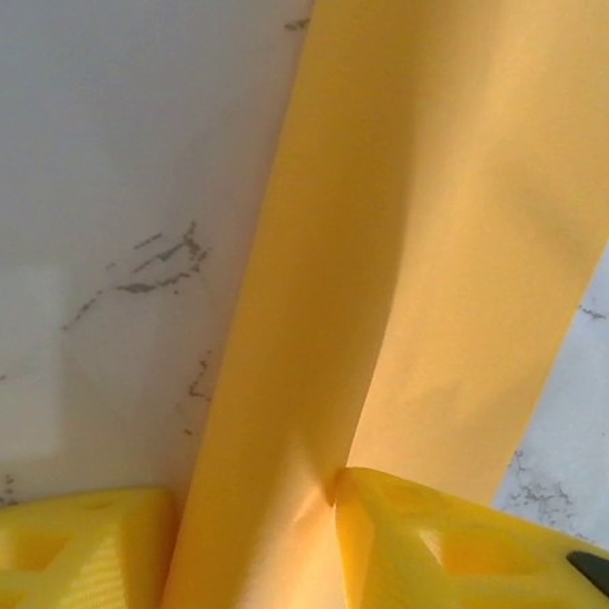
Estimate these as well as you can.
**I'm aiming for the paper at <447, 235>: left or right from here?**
Right

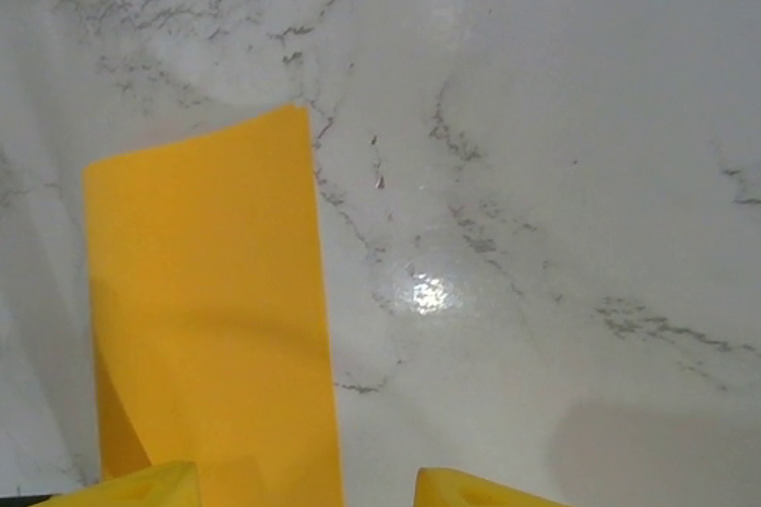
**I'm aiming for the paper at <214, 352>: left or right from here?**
Left

